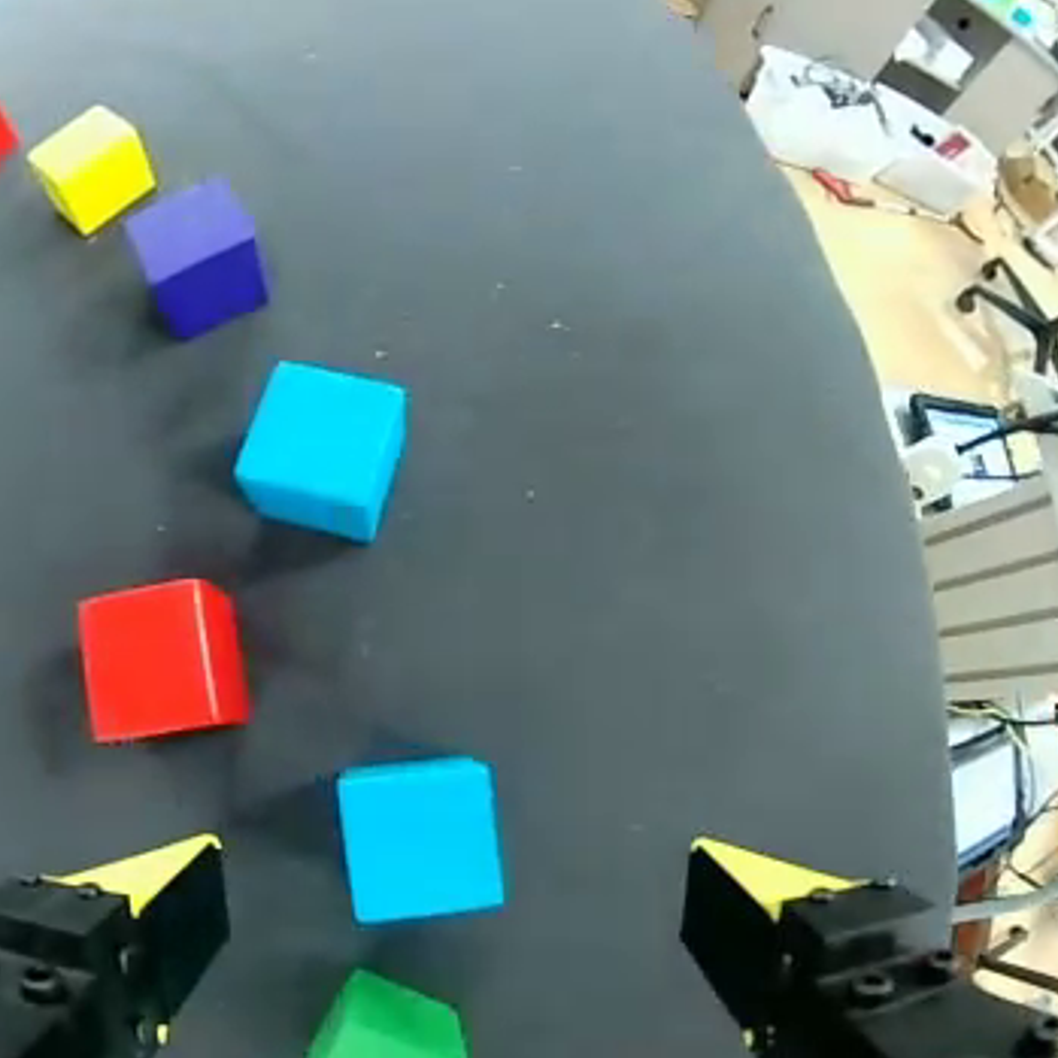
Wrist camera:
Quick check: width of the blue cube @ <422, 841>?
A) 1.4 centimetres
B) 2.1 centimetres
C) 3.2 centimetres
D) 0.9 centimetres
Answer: C
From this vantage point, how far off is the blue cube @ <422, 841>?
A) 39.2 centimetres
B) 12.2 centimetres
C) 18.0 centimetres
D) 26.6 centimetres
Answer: B
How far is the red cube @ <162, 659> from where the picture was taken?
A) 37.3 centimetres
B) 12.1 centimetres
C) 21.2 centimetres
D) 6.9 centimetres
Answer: B
